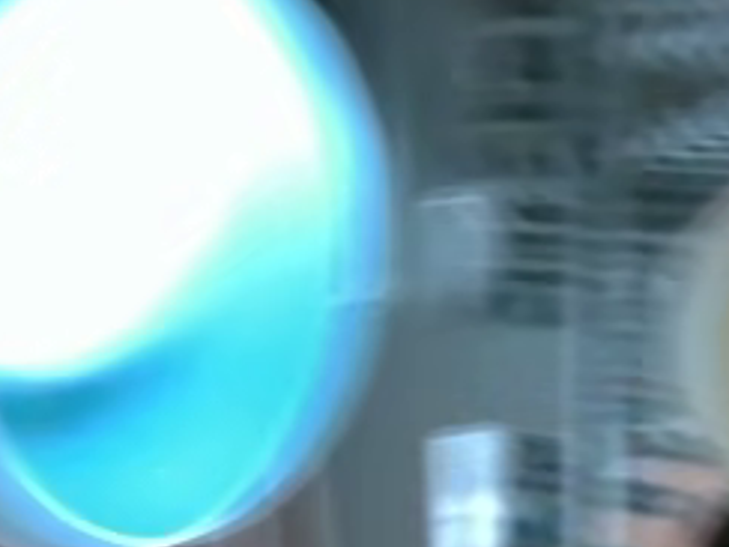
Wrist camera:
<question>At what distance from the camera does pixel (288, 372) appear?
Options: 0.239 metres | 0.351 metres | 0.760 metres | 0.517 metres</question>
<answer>0.239 metres</answer>
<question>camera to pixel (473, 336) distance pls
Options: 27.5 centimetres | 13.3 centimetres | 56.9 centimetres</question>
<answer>27.5 centimetres</answer>
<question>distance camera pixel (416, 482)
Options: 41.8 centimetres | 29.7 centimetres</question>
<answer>29.7 centimetres</answer>
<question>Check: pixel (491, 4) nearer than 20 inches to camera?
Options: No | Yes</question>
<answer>Yes</answer>
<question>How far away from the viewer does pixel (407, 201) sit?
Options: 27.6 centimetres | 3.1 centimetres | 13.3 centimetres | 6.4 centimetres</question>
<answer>27.6 centimetres</answer>
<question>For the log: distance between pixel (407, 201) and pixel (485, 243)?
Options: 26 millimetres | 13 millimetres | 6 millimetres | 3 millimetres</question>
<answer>26 millimetres</answer>
